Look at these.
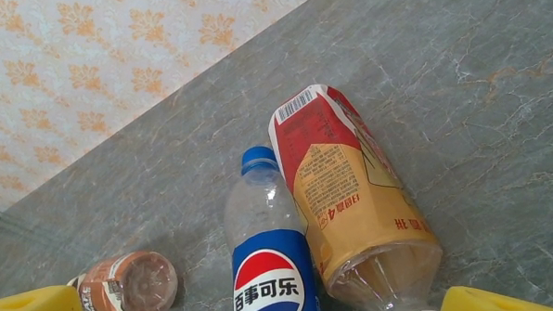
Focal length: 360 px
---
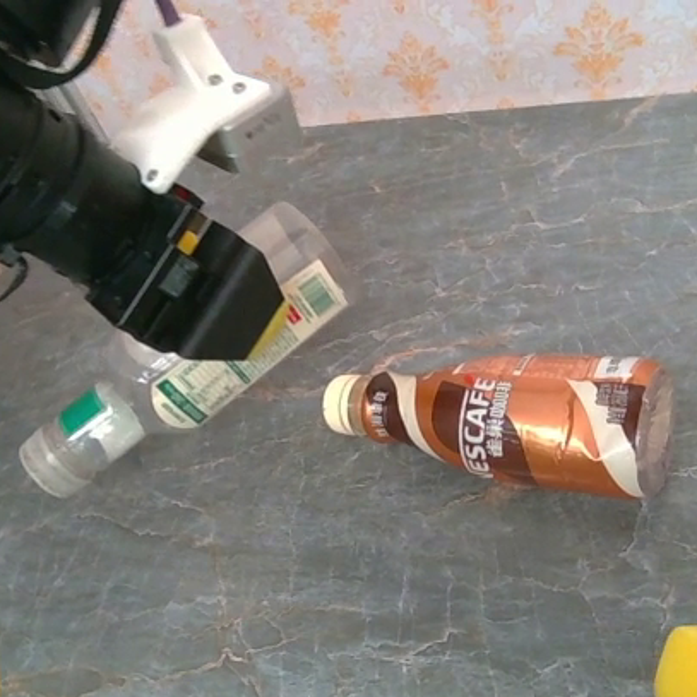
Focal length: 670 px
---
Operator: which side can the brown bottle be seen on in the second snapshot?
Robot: right
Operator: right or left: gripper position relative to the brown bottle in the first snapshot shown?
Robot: right
